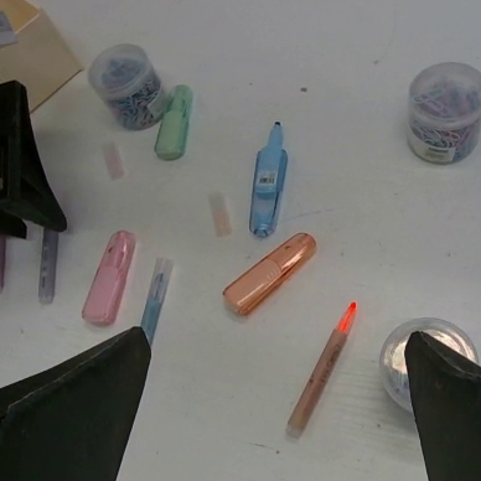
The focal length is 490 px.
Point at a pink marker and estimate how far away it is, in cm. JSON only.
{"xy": [104, 296], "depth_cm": 40.1}
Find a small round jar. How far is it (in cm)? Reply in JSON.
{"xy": [449, 94], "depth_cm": 36.7}
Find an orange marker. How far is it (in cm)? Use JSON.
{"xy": [314, 387], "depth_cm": 34.6}
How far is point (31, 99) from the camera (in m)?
0.509
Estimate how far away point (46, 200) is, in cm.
40.8
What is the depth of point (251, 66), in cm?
48.6
